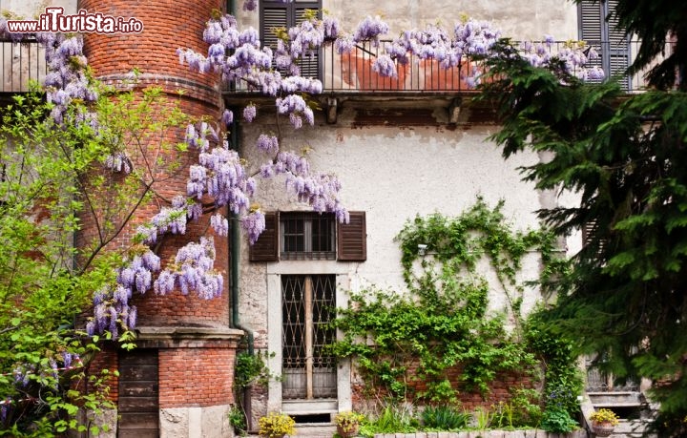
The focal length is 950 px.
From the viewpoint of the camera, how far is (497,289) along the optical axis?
579 inches

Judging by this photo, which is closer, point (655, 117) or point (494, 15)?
point (655, 117)

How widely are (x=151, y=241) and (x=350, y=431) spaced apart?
3.90 meters

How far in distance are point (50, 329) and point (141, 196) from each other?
3015mm

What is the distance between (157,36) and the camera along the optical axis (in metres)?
13.4

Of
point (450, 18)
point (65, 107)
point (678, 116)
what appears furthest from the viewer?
point (450, 18)

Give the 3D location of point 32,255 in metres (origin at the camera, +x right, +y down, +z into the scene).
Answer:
(-4.48, 0.52, 13.67)

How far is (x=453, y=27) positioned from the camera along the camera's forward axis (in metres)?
15.5

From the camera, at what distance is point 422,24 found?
1548 centimetres

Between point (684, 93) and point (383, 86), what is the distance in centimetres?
838

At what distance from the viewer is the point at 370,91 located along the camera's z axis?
14508 millimetres

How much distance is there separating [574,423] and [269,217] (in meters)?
5.49

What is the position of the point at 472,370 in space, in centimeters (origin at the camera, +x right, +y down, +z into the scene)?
(196, 230, 1436)

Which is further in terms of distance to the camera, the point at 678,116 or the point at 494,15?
the point at 494,15

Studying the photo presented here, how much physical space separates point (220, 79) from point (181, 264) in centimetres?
317

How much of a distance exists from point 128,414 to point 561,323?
23.9 ft

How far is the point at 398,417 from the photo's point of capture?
46.2ft

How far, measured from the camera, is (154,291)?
12836 millimetres

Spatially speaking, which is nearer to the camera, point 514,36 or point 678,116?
point 678,116

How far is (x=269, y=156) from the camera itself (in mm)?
14680

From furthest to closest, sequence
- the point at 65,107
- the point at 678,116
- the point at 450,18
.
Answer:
the point at 450,18 → the point at 65,107 → the point at 678,116

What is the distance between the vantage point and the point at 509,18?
1563cm

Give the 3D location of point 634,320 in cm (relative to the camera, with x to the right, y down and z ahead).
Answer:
(225, 78, 731)
